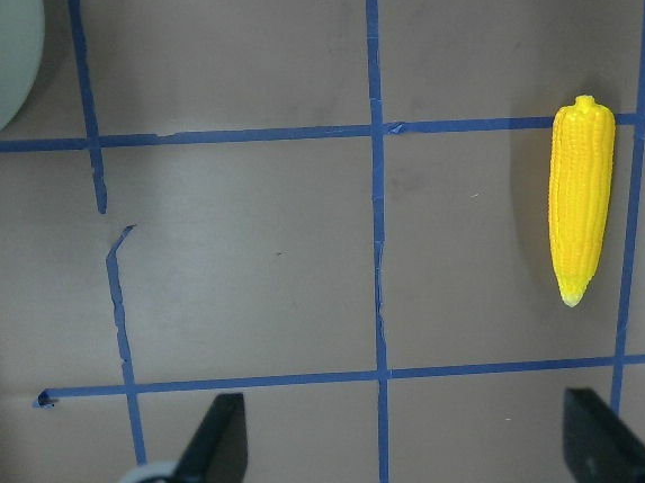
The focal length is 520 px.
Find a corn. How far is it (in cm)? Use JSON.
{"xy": [583, 127], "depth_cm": 42.1}
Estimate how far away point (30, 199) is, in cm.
45.9
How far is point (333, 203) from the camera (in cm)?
47.3
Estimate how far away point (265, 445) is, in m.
0.530
